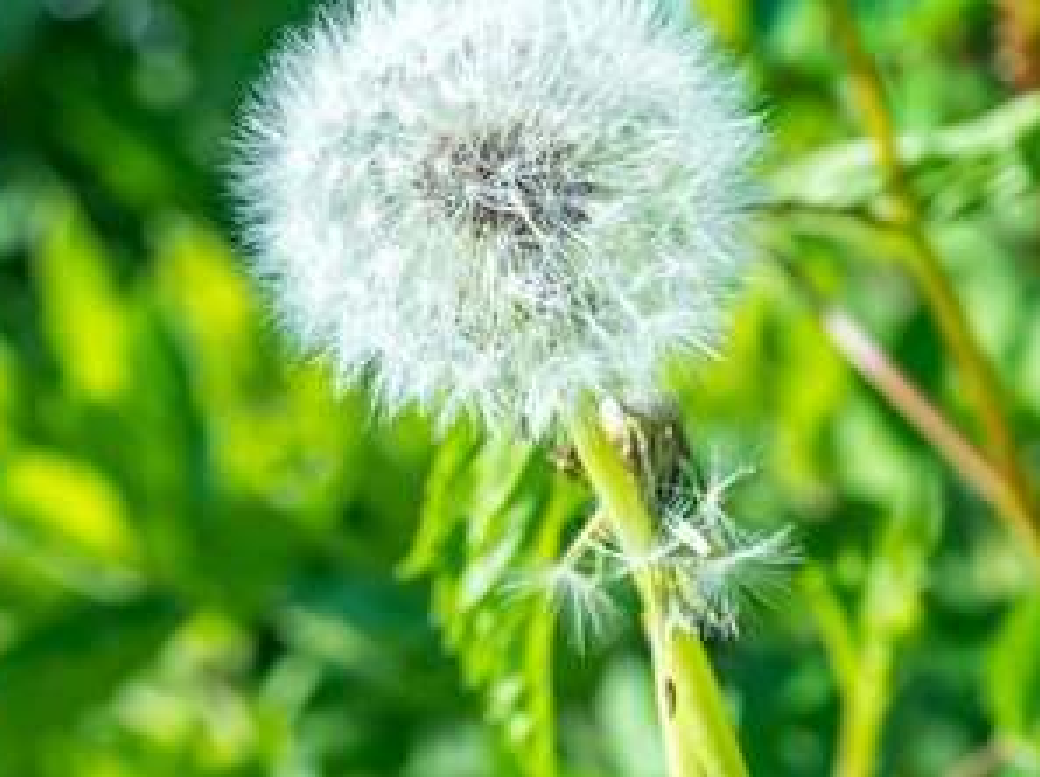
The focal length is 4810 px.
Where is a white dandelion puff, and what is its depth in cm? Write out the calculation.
Location: (502, 187)
Endpoints: (243, 194), (747, 173)
Size in the image = sqrt((747 - 243)^2 + (194 - 173)^2) = 504 px
Actual size: about 4.3 cm
Depth = focal length * actual size / size in the image = 4810 * 4.3 / 504 = 41.0 cm
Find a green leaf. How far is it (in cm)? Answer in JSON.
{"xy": [498, 586], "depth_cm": 45.1}
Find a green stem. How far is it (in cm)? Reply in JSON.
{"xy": [943, 288], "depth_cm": 51.9}
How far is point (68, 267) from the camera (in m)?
0.70
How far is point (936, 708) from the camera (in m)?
0.69
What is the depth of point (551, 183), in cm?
40.6
